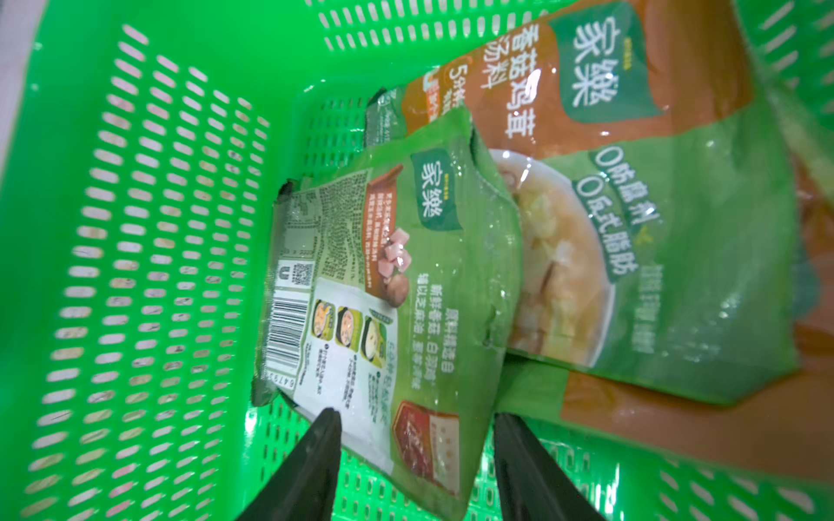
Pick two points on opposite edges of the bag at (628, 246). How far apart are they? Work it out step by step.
Physical span ≈ 12.9 cm
Endpoints: (525, 25), (700, 400)
Apparent span = sqrt((700 - 525)^2 + (400 - 25)^2) = 414 px
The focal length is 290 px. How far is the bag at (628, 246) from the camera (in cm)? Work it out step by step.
Distance = focal length * physical span / apparent span = 290 * 12.9 / 414 = 9.0 cm
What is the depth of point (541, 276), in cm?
10.5
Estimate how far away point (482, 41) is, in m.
0.151
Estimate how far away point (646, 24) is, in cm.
9.2
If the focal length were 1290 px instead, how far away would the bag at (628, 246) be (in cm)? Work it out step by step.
Distance = focal length * physical span / apparent span = 1290 * 12.9 / 414 = 40.2 cm
